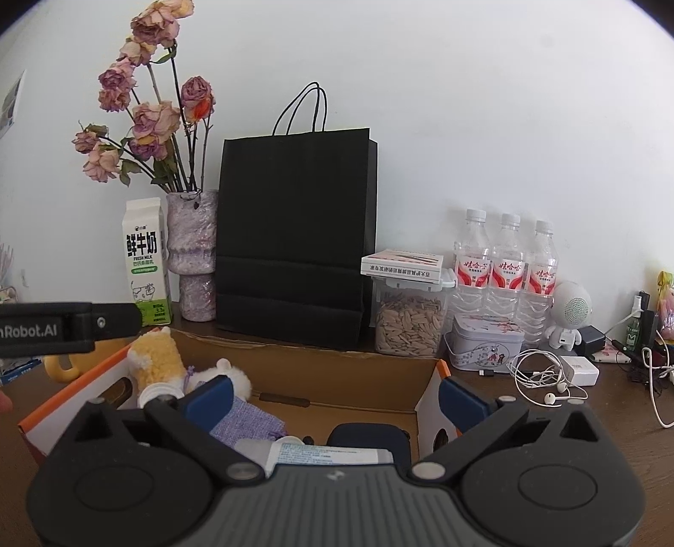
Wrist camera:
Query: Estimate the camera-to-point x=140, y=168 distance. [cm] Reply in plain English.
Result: It's roughly 48.1 centimeters from the lens.
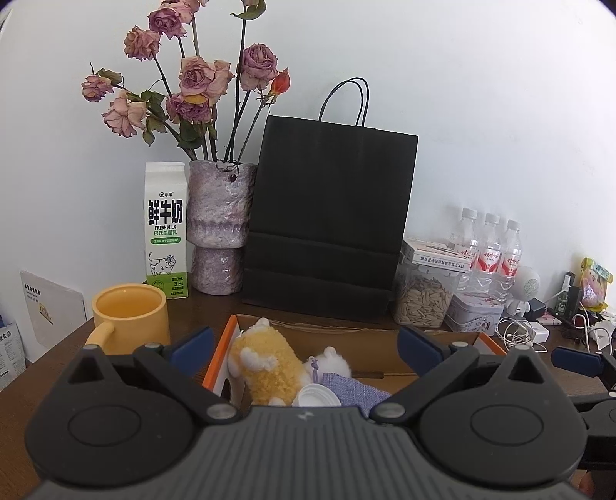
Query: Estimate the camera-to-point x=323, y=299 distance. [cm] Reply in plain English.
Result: It's roughly 49.2 centimeters from the lens.
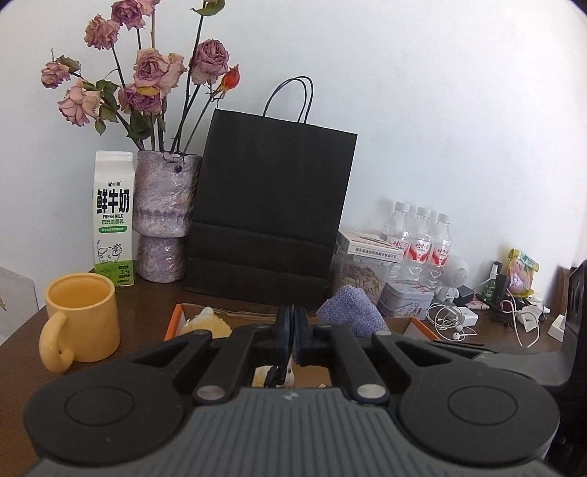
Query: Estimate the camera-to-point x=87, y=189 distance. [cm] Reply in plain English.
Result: It's roughly 50.9 centimeters from the lens.
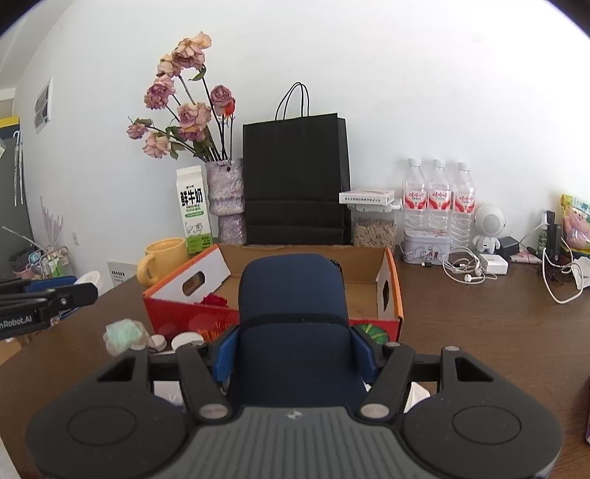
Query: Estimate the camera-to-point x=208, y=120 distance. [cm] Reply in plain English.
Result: It's roughly 57.7 centimeters from the lens.
